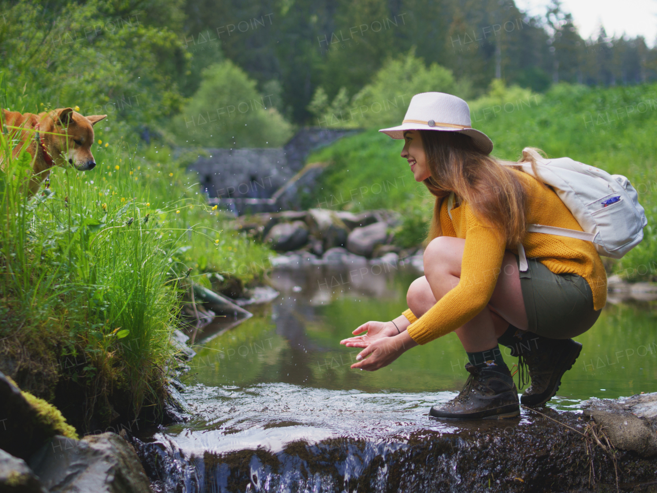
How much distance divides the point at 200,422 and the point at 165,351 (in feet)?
1.23

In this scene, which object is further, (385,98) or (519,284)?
(385,98)

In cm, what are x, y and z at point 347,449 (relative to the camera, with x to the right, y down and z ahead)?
(7, 79, 212)

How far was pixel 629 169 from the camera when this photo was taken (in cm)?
1145

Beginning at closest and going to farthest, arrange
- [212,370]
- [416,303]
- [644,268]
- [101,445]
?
[101,445], [416,303], [212,370], [644,268]

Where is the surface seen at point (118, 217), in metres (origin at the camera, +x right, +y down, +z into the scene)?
(-0.97, -0.13, 2.47)

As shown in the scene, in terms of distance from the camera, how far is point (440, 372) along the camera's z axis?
3545 mm

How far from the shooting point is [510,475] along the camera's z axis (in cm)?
213

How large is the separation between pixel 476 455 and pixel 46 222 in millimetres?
2044

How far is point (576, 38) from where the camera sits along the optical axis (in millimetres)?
55110

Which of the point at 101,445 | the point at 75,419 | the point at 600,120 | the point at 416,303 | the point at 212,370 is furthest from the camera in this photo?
the point at 600,120

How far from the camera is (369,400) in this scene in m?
2.81

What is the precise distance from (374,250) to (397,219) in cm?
164

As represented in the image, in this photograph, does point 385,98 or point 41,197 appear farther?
point 385,98

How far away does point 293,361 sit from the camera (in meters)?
3.78

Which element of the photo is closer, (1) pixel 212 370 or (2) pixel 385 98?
(1) pixel 212 370

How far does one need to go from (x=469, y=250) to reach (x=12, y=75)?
6.13 metres

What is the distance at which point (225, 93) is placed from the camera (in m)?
33.7

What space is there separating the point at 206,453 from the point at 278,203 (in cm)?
1973

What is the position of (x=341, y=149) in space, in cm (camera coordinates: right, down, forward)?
(61, -452, 2518)

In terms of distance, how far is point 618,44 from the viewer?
5862 centimetres

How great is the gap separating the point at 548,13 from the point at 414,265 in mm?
55029

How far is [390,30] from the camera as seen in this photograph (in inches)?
1715
